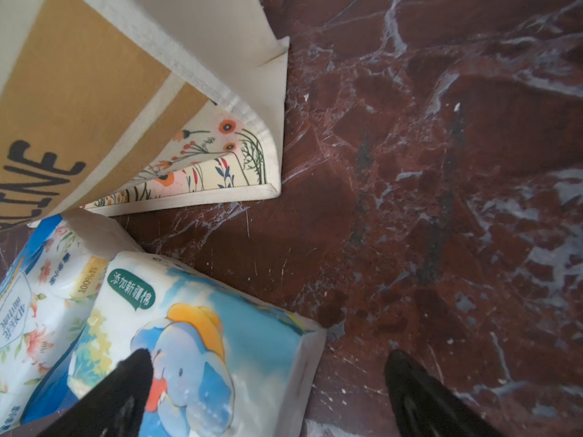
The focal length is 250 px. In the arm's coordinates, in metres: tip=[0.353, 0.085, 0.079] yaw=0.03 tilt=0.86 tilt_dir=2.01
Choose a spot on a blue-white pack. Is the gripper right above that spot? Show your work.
Blue-white pack: pixel (27, 310)
Going straight down, the gripper lands at: (281, 354)
Gap right in the image ≈ -0.181 m
Gap up in the image ≈ 0.013 m
Image right, in the arm's axes = (cos(yaw), sin(yaw)) = (cos(0.03), sin(0.03)) = (1.000, 0.030)
Image up, in the arm's axes = (-sin(yaw), cos(yaw)) = (-0.030, 1.000)
Move = gap right × image right + gap up × image up = -0.181 × (1.000, 0.030) + 0.013 × (-0.030, 1.000) = (-0.181, 0.008) m
New position = tip + move = (0.353, 0.085) + (-0.181, 0.008) = (0.172, 0.093) m
Distance to move = √((-0.181)² + 0.008²) = 0.181 m
Lined up (within 0.02 m)? 0.181 ≥ 0.02, so no
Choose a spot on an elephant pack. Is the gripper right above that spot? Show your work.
Elephant pack: pixel (198, 340)
Going straight down, the gripper lands at: (281, 354)
Gap right in the image ≈ -0.043 m
Gap up in the image ≈ 0.003 m
Image right, in the arm's axes = (cos(yaw), sin(yaw)) = (cos(0.03), sin(0.03)) = (1.000, 0.030)
Image up, in the arm's axes = (-sin(yaw), cos(yaw)) = (-0.030, 1.000)
Move = gap right × image right + gap up × image up = -0.043 × (1.000, 0.030) + 0.003 × (-0.030, 1.000) = (-0.043, 0.002) m
New position = tip + move = (0.353, 0.085) + (-0.043, 0.002) = (0.310, 0.087) m
Distance to move = √((-0.043)² + 0.002²) = 0.043 m
Lined up (within 0.02 m)? 0.043 ≥ 0.02, so no
